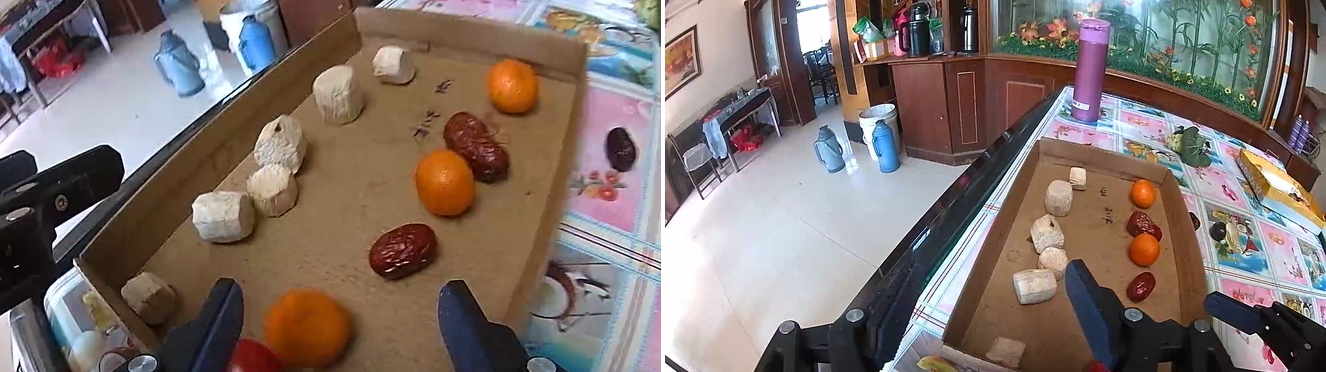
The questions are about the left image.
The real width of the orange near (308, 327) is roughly 4 centimeters.
